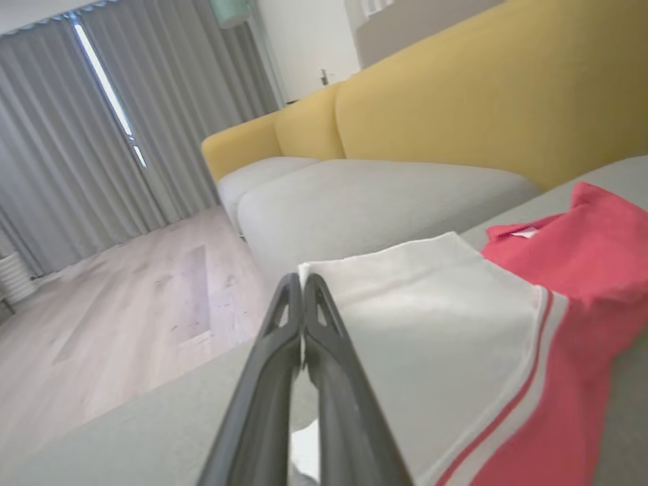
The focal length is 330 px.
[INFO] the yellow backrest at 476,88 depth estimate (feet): 2.6
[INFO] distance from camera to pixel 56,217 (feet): 9.8
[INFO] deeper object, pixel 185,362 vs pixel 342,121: pixel 342,121
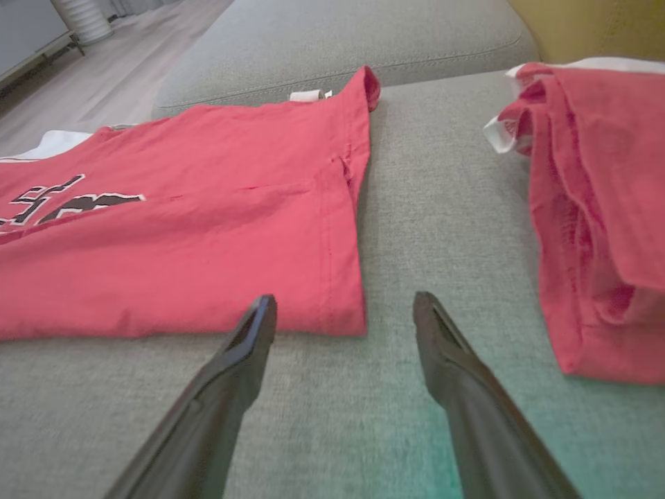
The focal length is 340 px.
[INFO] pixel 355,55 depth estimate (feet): 1.4
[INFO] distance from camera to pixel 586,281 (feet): 0.4
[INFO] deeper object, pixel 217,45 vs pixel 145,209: pixel 217,45
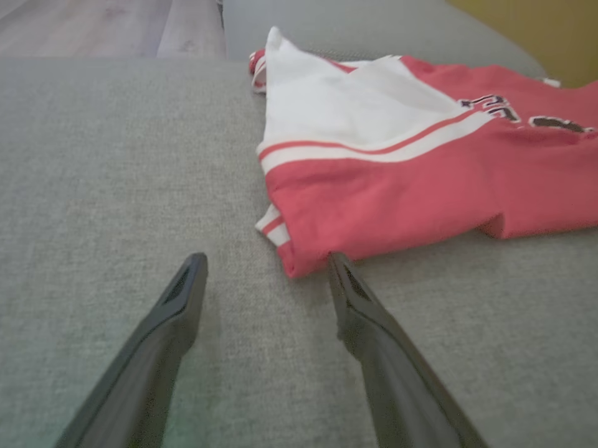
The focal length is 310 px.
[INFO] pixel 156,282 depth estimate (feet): 0.3
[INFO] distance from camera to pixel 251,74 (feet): 0.8
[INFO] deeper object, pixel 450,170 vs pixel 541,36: pixel 541,36
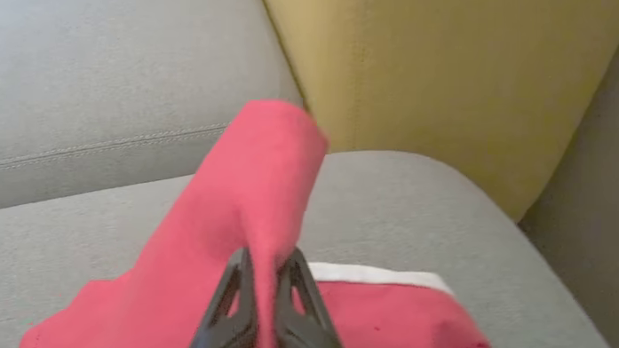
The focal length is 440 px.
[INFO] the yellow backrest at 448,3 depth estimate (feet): 1.3
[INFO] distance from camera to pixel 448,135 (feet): 1.6
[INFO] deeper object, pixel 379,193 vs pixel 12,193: pixel 12,193
